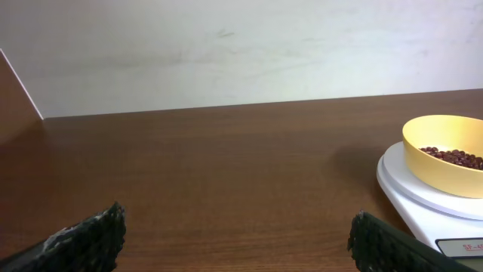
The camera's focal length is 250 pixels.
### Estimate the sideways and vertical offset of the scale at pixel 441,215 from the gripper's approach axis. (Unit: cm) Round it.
right 21, down 12

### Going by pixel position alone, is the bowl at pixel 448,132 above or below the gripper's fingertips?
above

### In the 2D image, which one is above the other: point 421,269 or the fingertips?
the fingertips

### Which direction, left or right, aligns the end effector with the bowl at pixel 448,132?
right

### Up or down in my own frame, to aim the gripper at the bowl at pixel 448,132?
down

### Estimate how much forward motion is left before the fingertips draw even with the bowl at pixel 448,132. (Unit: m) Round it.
0.22

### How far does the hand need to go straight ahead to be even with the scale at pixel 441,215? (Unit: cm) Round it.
13

